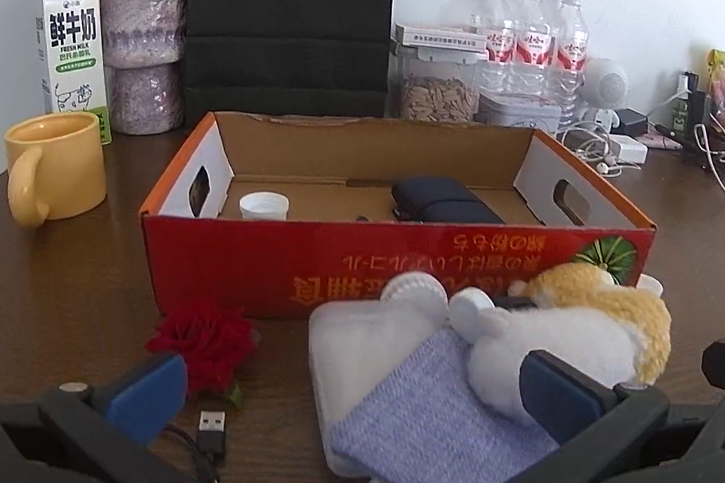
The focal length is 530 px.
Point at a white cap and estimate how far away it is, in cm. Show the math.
Location: (264, 204)
Endpoints: (238, 205), (289, 206)
Span in the image = √((289 − 238)² + (206 − 205)²) = 51 px
True span ≈ 4.2 cm
Distance = focal length × true span ÷ span in the image = 530 × 4.2 ÷ 51 = 43.6 cm
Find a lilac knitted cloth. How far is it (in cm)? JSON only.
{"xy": [427, 431], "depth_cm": 18.9}
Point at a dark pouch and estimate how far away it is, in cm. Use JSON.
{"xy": [442, 199], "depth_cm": 42.6}
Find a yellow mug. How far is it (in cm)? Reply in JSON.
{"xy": [55, 168], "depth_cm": 39.6}
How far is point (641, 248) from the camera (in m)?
0.31
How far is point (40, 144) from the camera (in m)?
0.38
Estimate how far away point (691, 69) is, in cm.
78.4
